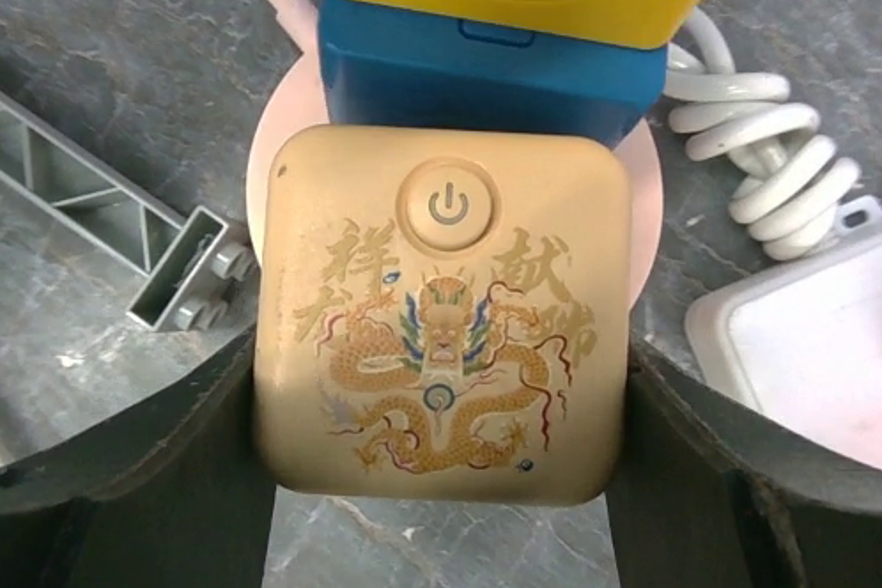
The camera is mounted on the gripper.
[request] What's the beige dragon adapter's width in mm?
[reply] 55 millimeters
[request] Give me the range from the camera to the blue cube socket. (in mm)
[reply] 109 millimeters
